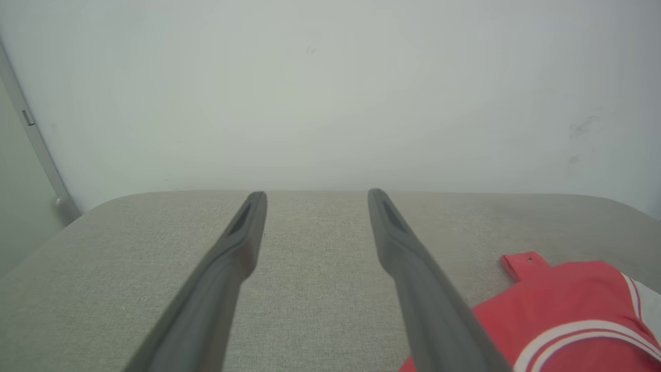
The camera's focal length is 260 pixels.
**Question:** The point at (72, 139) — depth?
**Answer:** It's 59.6 cm away.

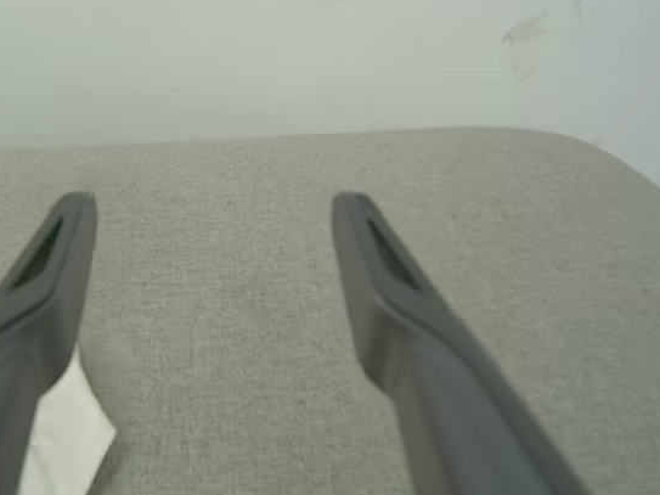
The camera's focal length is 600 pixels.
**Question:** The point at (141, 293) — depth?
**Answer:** It's 29.9 cm away.

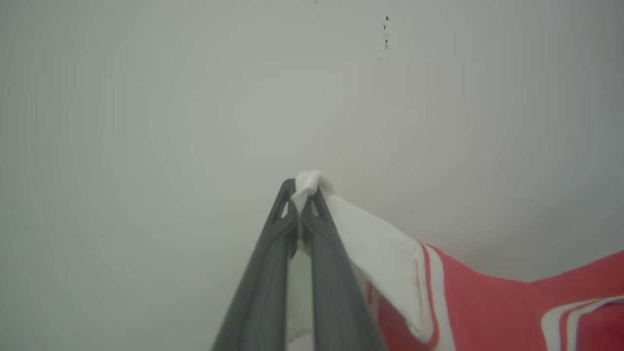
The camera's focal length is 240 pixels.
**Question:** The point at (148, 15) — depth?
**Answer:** It's 27.4 cm away.

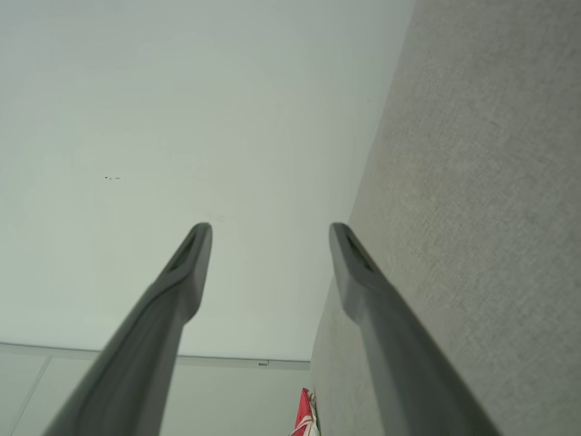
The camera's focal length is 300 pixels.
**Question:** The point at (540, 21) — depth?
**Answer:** It's 16.3 cm away.

